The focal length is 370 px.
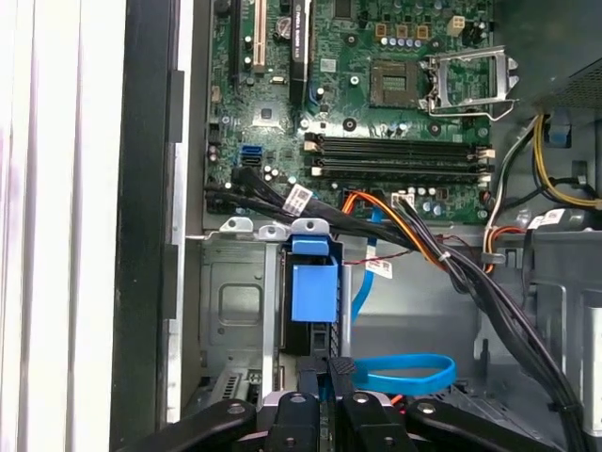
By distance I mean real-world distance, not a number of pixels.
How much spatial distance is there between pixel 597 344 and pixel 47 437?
0.405 m

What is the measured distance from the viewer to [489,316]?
23.2 cm

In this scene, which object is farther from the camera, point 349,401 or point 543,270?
point 543,270

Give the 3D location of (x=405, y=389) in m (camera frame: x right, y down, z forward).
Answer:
(0.047, 0.070, 0.163)

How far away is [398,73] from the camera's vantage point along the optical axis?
322mm

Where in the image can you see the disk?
(308, 334)

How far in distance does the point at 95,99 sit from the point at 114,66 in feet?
0.111

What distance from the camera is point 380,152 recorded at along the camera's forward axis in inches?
12.22

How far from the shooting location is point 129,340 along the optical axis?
0.502ft

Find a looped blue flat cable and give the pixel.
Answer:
(409, 372)

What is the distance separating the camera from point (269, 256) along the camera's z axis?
0.579 ft

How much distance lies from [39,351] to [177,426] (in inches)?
11.70

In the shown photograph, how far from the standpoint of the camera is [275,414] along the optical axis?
0.356 feet

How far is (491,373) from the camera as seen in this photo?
1.049 ft

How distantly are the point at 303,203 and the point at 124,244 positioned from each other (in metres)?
0.121

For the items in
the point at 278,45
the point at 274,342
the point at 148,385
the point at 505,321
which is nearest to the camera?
the point at 148,385

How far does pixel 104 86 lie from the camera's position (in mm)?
328

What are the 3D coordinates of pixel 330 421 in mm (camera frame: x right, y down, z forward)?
(11, 65, 127)

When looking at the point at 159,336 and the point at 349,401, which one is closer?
the point at 349,401
